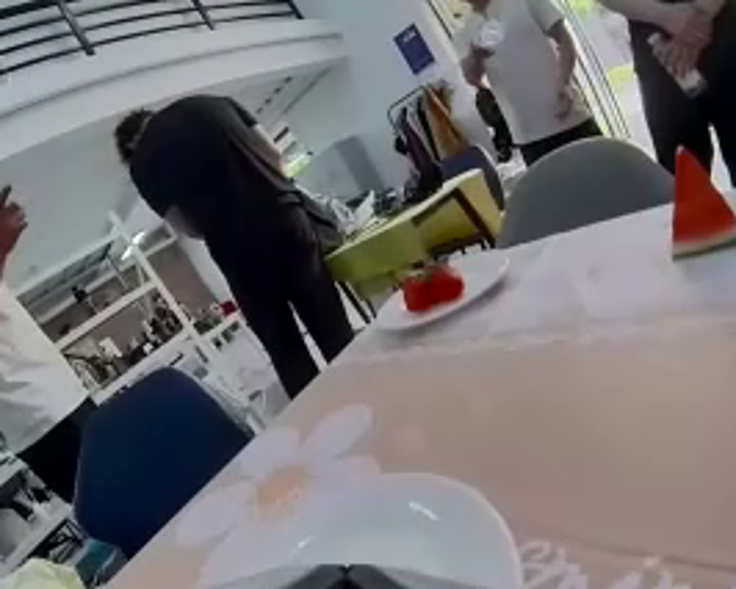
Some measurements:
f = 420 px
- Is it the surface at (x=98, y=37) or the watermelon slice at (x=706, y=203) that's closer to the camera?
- The watermelon slice at (x=706, y=203).
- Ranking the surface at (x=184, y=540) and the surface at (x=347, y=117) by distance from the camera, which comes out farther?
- The surface at (x=347, y=117).
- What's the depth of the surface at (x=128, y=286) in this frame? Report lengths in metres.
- About 2.65 m.
